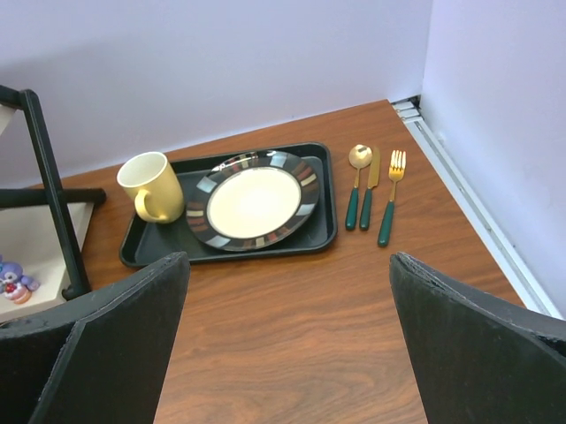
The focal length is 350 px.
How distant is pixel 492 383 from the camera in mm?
73

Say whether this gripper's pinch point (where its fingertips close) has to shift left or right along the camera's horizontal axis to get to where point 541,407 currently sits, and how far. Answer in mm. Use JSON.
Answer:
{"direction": "right", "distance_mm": 47}

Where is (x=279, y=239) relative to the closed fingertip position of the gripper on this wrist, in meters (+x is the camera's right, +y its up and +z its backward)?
(-0.013, -0.014, -0.347)

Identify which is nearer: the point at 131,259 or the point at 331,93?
the point at 131,259

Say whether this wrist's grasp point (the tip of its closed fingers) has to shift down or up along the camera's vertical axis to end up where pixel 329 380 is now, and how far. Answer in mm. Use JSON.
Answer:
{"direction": "down", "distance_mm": 165}

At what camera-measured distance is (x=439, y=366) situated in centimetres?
9.9

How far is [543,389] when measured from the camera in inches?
2.36

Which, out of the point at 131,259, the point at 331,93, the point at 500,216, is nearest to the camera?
the point at 500,216

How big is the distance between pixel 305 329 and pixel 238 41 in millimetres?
493

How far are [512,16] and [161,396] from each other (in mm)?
622

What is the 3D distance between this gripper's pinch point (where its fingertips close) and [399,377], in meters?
0.304

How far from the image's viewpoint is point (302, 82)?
2.218 feet

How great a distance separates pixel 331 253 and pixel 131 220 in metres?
0.339

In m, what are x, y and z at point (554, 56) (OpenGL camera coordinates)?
(0.282, 0.173, -0.368)

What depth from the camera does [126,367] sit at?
0.308 feet

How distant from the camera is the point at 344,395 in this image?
377mm

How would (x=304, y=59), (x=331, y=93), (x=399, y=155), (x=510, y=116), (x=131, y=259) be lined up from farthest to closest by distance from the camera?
1. (x=331, y=93)
2. (x=304, y=59)
3. (x=399, y=155)
4. (x=131, y=259)
5. (x=510, y=116)

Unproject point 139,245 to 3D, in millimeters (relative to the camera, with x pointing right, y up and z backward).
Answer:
(-248, -46, -571)

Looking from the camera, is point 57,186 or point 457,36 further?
point 457,36

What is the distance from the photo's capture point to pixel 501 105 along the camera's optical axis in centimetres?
47.1

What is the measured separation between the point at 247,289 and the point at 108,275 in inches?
9.22

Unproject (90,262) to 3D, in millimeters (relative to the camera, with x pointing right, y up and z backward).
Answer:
(-327, -74, -566)

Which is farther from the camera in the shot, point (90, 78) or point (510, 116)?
point (90, 78)

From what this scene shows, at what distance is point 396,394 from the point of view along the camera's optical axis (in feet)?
1.210

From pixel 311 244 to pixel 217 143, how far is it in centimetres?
34.0

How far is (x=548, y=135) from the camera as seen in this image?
15.67 inches

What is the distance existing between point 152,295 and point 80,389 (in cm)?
3.9
